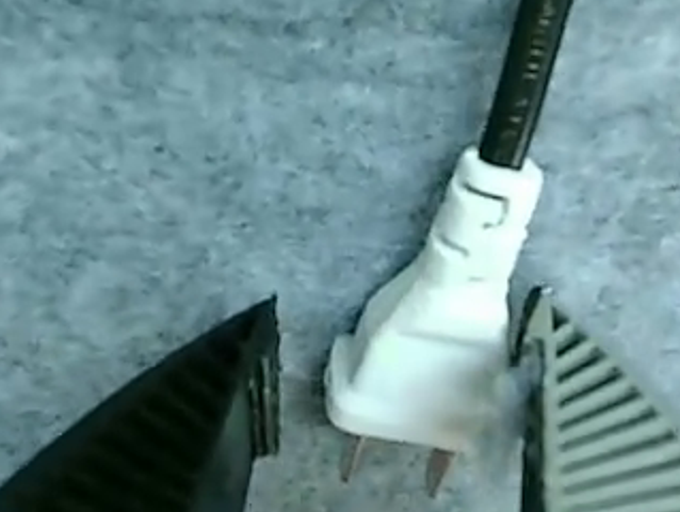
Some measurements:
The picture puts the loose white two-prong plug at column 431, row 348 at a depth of 12.1 cm.
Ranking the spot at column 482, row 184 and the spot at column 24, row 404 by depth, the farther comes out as the spot at column 24, row 404.
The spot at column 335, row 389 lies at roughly 12.7 cm from the camera.
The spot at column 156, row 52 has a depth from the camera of 10.2 cm.
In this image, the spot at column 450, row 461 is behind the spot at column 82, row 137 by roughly 3.7 cm.
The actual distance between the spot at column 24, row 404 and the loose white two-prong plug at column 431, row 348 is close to 5.5 cm.
